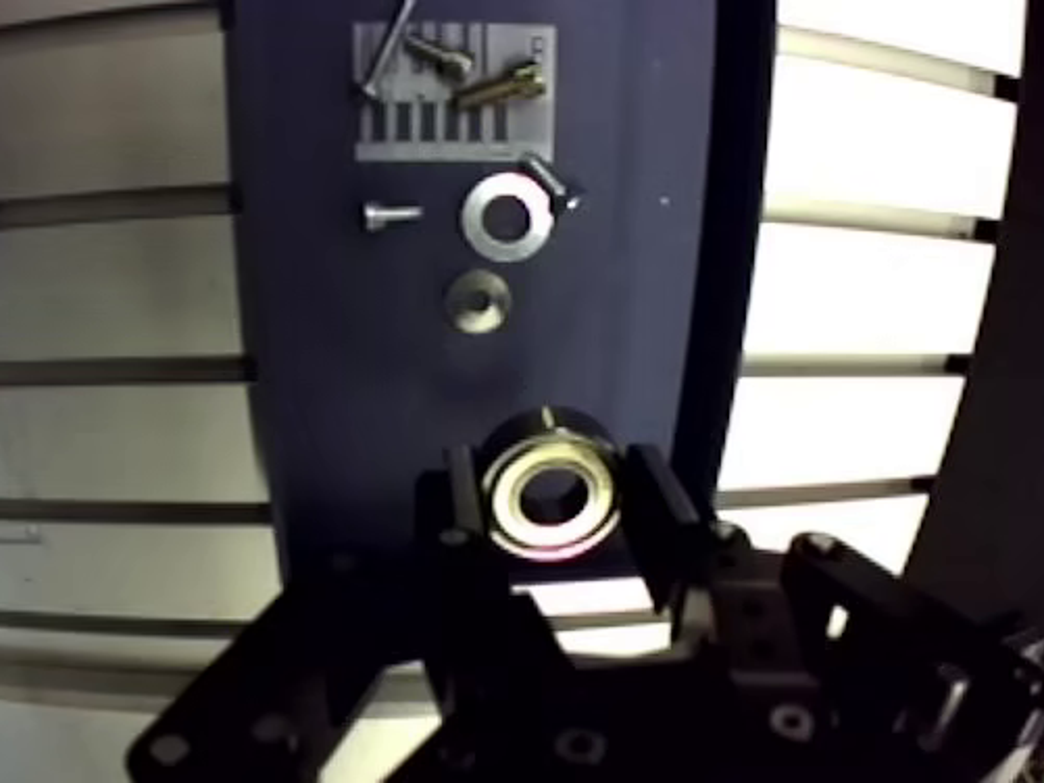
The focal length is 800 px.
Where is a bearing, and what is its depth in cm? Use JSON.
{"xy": [507, 500], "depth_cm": 17.5}
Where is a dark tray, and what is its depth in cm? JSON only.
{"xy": [307, 313], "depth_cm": 21.4}
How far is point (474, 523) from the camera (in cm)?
14.2
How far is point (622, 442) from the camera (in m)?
0.23
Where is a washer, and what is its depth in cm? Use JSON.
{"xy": [474, 215], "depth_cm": 20.0}
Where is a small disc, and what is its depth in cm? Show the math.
Pixel: (474, 302)
Edge pixels: (446, 301), (511, 301)
Size in the image = 511 − 446 = 65 px
True size ≈ 1.7 cm
Depth = focal length × true size / size in the image = 800 × 1.7 / 65 = 20.9 cm
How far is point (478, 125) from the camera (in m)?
0.19
